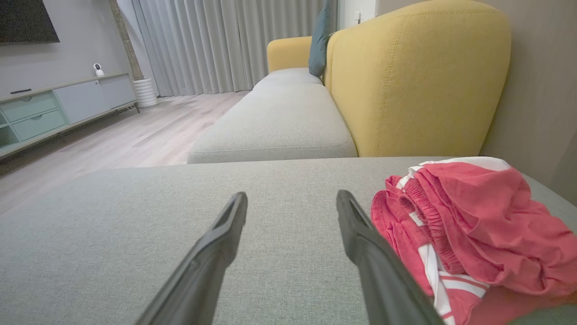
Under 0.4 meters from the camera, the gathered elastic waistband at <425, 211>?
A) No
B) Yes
B
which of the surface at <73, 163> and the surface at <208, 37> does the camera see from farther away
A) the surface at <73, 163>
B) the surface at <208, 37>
B
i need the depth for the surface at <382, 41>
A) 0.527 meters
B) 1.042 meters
A
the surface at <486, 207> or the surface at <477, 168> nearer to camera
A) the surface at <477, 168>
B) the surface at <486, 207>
B
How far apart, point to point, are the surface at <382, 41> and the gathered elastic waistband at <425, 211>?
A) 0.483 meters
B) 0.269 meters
A
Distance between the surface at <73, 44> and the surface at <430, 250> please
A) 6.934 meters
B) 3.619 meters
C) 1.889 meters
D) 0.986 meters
B
